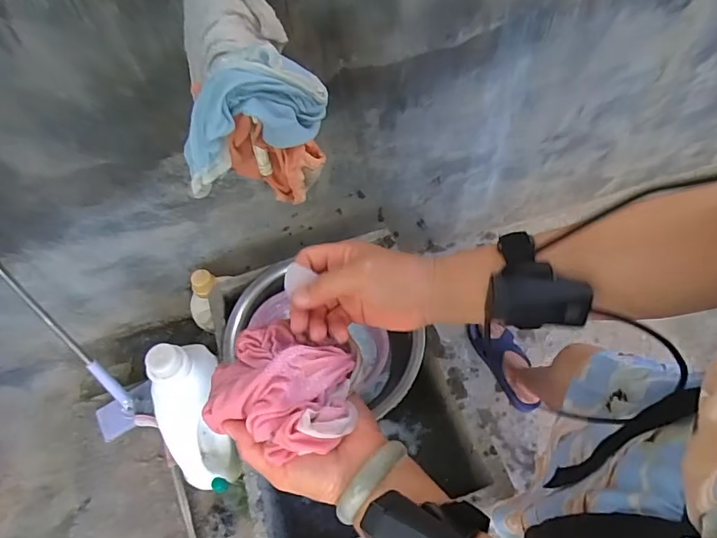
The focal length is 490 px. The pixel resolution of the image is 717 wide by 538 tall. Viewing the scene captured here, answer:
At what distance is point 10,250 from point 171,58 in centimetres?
56.4

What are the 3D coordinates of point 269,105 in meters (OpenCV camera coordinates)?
(-0.097, -0.178, 0.530)

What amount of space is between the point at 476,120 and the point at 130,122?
0.730 metres

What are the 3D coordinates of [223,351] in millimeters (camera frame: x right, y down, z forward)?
(-279, 171, 1011)

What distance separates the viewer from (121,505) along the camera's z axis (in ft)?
3.420

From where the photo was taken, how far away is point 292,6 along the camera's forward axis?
2.544ft

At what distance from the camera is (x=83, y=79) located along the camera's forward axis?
0.775 meters

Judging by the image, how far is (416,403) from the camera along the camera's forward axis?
1.100 metres

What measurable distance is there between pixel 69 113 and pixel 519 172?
1.077 m

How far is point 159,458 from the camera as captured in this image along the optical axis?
3.597ft

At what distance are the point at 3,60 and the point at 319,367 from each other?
701 mm

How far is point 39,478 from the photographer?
4.167 feet

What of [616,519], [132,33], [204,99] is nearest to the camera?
[616,519]

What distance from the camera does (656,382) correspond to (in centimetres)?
56.0

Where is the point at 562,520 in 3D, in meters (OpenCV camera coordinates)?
(0.175, 0.216, 0.418)

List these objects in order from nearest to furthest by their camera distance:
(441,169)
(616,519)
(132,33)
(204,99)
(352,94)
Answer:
(616,519), (204,99), (132,33), (352,94), (441,169)

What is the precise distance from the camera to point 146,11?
72.5 cm

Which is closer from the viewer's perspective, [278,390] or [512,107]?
[278,390]

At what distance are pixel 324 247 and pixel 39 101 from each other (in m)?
0.649

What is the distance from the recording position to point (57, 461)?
1.277 metres

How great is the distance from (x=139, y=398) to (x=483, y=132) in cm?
103.6

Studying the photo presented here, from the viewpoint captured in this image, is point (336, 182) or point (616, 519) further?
point (336, 182)

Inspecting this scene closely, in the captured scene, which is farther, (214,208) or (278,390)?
(214,208)
